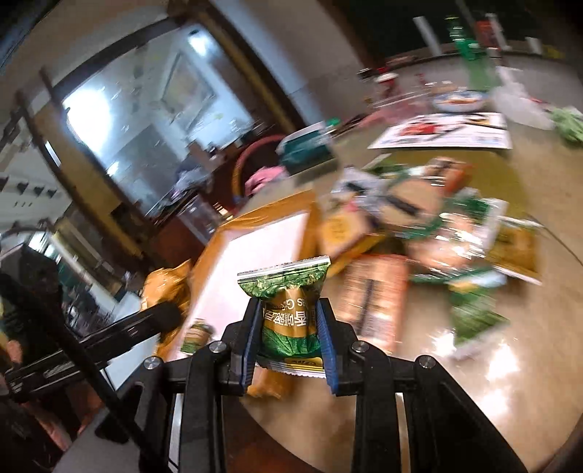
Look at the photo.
the point at (139, 203) compared to the printed sheet seen at (445, 136), nearer ... The printed sheet seen at (445, 136)
the printed sheet seen at (445, 136) distance from the point at (406, 381) ... 0.46 m
viewer distance to the point at (233, 181) ... 1.37 m
estimated depth of the point at (241, 61) ... 1.28 m
excess range of the point at (180, 79) relative to the point at (406, 381) ... 2.13 m
the point at (269, 329) distance to camera ... 0.11 m
